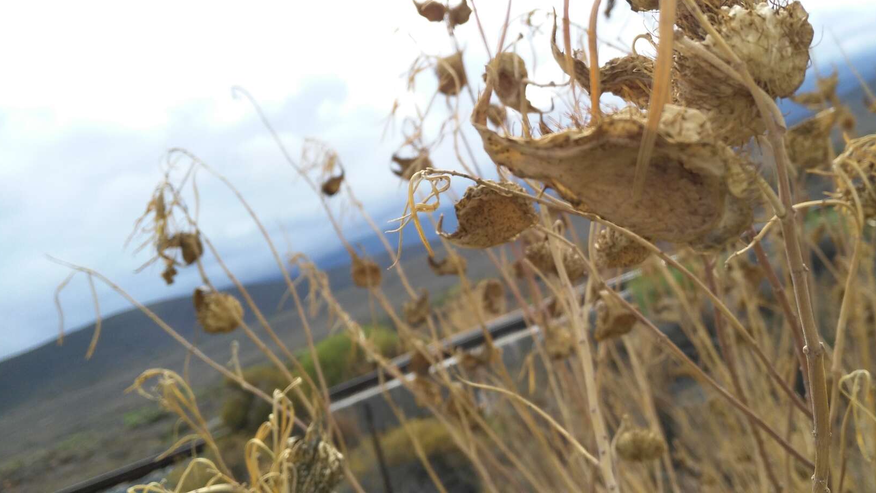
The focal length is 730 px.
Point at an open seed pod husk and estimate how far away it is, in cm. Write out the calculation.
Location: (669, 175)
Endpoints: (483, 140), (752, 197)
Size in the image = sqrt((752 - 483)^2 + (197 - 140)^2) = 275 px
Real size ≈ 5.1 cm
Distance from the camera = focal length * real size / size in the image = 730 * 5.1 / 275 = 13.5 cm
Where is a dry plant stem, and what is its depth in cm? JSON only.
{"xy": [791, 252], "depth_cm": 15.8}
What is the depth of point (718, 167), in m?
0.132
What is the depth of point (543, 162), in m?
0.135
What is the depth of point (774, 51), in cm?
15.7
